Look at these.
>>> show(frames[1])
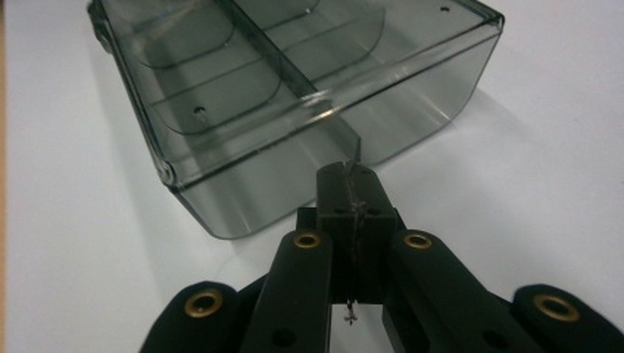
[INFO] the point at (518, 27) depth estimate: 7.3 in
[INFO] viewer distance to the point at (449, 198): 5.0 in
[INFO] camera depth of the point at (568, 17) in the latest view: 7.4 in
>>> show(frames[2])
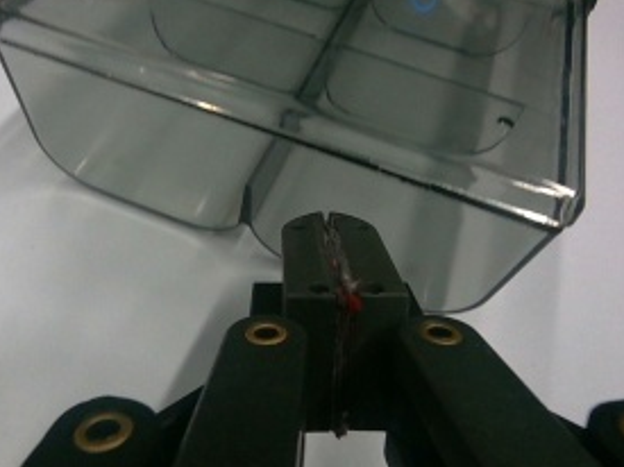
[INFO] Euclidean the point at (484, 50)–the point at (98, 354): 6.7 in
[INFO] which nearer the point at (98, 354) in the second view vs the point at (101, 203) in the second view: The point at (98, 354) in the second view
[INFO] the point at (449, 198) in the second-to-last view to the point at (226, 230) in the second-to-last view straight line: 3.4 in
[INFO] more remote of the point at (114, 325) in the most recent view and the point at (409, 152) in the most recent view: The point at (114, 325) in the most recent view
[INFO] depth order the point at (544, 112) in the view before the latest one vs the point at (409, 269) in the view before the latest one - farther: The point at (544, 112) in the view before the latest one
